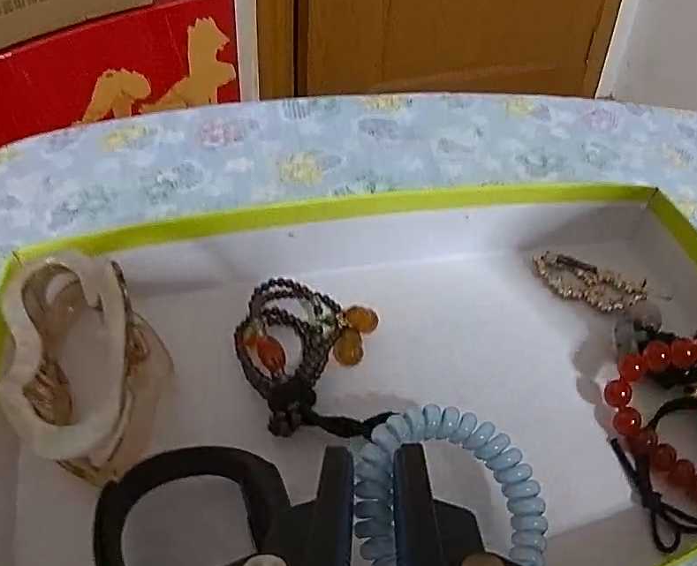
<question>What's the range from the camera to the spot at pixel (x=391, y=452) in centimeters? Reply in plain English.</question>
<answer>I'd say 12.6 centimetres.</answer>
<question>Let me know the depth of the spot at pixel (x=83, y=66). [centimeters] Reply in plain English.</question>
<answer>About 56.1 centimetres from the camera.</answer>
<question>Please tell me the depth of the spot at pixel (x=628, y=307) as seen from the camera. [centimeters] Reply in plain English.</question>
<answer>Approximately 19.8 centimetres.</answer>
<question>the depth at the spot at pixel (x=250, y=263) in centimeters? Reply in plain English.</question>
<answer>20.3 centimetres.</answer>
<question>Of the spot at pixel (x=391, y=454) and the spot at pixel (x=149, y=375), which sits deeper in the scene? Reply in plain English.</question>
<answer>The spot at pixel (x=149, y=375) sits farther back.</answer>
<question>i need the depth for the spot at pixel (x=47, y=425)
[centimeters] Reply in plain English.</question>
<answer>Roughly 12.1 centimetres.</answer>
